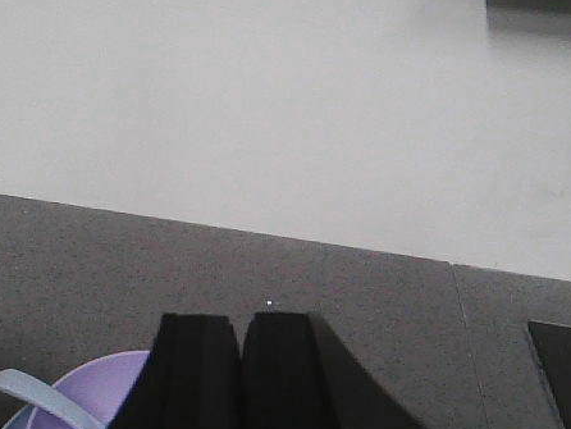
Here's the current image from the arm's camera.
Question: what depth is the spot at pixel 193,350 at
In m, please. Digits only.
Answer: 0.100

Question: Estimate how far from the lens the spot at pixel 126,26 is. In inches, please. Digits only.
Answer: 26.6

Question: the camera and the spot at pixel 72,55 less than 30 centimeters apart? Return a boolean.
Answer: false

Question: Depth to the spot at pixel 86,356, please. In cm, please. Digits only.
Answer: 52.7

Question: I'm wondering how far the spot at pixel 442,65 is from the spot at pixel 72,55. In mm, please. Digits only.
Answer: 401

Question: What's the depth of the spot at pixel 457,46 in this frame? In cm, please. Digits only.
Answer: 64.4

